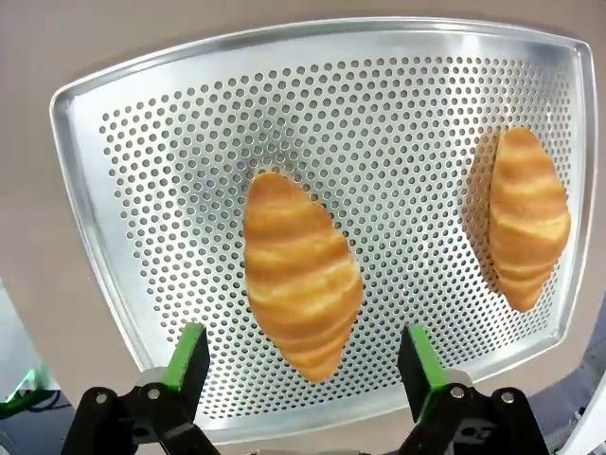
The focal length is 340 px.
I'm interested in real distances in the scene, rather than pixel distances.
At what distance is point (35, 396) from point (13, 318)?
0.17 meters

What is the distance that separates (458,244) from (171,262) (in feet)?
0.66

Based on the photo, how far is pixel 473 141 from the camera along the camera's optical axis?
0.21 meters

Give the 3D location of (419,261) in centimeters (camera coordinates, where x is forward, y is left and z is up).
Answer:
(23.2, -8.2, -1.9)

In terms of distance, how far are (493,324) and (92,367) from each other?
0.35 m

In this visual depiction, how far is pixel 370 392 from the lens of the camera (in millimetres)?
275

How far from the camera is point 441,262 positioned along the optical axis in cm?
23.6

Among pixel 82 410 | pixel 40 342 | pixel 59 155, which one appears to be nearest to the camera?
pixel 82 410

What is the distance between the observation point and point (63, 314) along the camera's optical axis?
217 mm

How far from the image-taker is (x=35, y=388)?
0.37 meters

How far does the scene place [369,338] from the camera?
251 mm

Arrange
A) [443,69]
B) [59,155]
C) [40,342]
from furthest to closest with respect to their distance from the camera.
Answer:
[40,342] > [443,69] > [59,155]

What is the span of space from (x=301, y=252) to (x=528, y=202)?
0.490 ft

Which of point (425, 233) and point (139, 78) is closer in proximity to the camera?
point (139, 78)

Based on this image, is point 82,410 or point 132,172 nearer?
point 82,410

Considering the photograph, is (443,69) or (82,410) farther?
(443,69)

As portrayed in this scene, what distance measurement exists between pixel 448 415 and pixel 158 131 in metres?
0.20

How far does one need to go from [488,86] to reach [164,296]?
0.27m

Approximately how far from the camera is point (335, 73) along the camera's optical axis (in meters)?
0.18

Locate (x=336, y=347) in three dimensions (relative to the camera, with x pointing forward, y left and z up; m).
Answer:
(0.209, -0.021, -0.072)

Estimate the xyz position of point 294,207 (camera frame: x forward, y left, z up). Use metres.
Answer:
(0.179, 0.005, 0.014)

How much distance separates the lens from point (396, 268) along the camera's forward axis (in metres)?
0.23

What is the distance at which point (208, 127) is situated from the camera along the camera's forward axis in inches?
7.31
